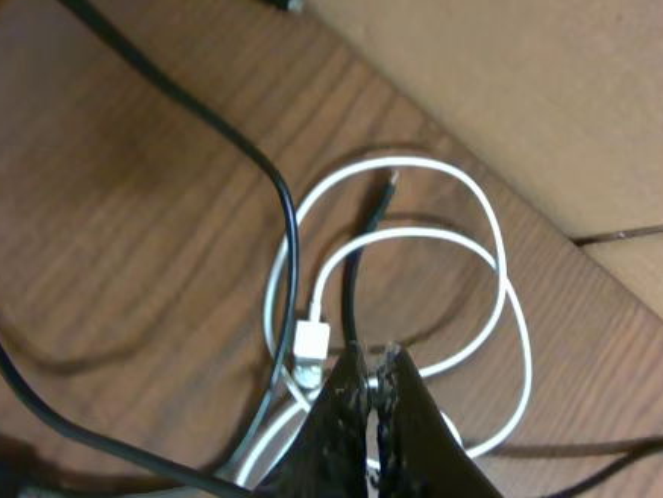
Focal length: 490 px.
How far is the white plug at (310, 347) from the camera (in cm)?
20.5
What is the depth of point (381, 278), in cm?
22.1
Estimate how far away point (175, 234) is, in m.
0.203
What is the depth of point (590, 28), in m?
0.151
